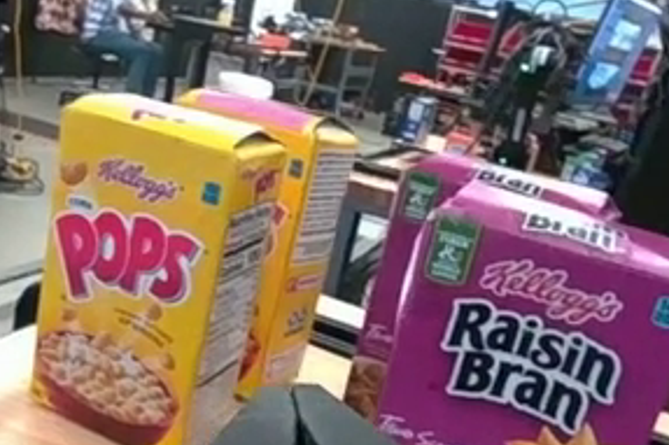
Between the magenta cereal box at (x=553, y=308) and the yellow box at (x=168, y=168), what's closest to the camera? I'd say the magenta cereal box.
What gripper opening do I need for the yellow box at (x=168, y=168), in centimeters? That'd be about 8.1 cm.
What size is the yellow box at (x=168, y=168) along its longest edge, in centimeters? Probably 13.0 cm.
